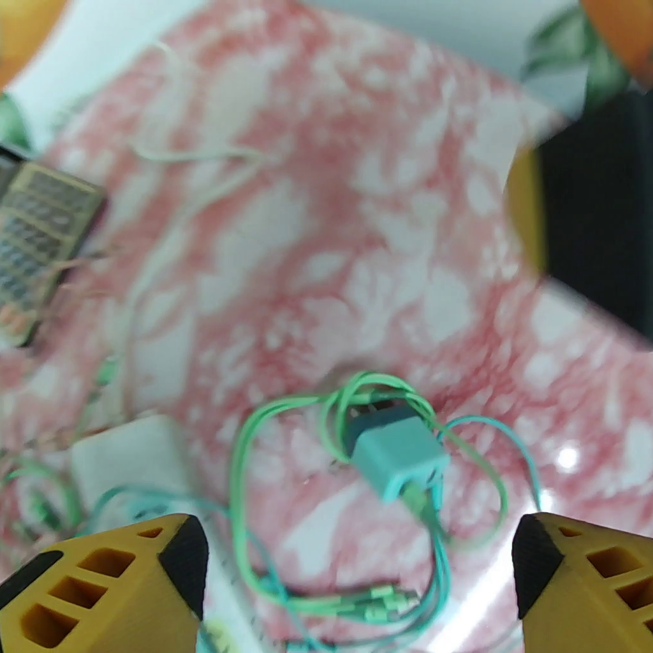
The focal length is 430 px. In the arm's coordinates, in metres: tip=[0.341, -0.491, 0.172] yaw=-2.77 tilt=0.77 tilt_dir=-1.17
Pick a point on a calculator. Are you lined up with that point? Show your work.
Calculator: pixel (27, 216)
Going straight down, the gripper lands at: (344, 483)
Offset right in the image ≈ -0.270 m
Offset up in the image ≈ 0.191 m
Image right, in the arm's axes = (cos(yaw), sin(yaw)) = (cos(-2.77), sin(-2.77)) = (-0.932, -0.363)
Image up, in the arm's axes = (-sin(yaw), cos(yaw)) = (0.363, -0.932)
Move = offset right × image right + offset up × image up = -0.270 × (-0.932, -0.363) + 0.191 × (0.363, -0.932) = (0.321, -0.080) m
New position = tip + move = (0.341, -0.491) + (0.321, -0.080) = (0.662, -0.571) m
Length of the move = √(0.321² + (-0.080)²) = 0.331 m
Lined up (within 0.02 m)? 0.331 ≥ 0.02, so no
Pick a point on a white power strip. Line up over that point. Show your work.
White power strip: pixel (143, 452)
Going straight down, the gripper lands at: (344, 483)
Offset right in the image ≈ -0.116 m
Offset up in the image ≈ 0.013 m
Image right, in the arm's axes = (cos(yaw), sin(yaw)) = (cos(-2.77), sin(-2.77)) = (-0.932, -0.363)
Image up, in the arm's axes = (-sin(yaw), cos(yaw)) = (0.363, -0.932)
Move = offset right × image right + offset up × image up = -0.116 × (-0.932, -0.363) + 0.013 × (0.363, -0.932) = (0.113, 0.030) m
New position = tip + move = (0.341, -0.491) + (0.113, 0.030) = (0.454, -0.461) m
Length of the move = √(0.113² + 0.030²) = 0.117 m
Lined up before the move (within 0.02 m)? 0.117 ≥ 0.02, so no
